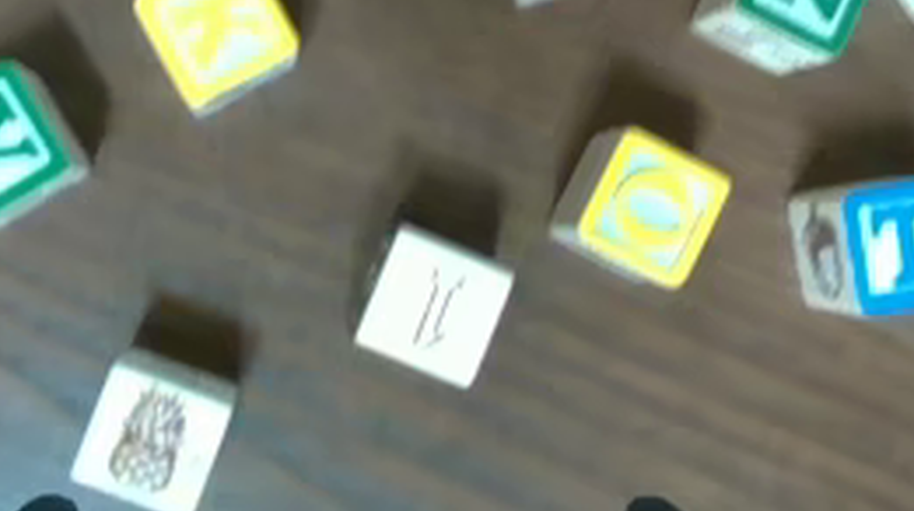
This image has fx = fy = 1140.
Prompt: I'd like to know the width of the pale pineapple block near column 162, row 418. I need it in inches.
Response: 1.2

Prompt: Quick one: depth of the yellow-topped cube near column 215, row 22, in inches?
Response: 10.6

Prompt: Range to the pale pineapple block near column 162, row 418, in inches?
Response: 10.5

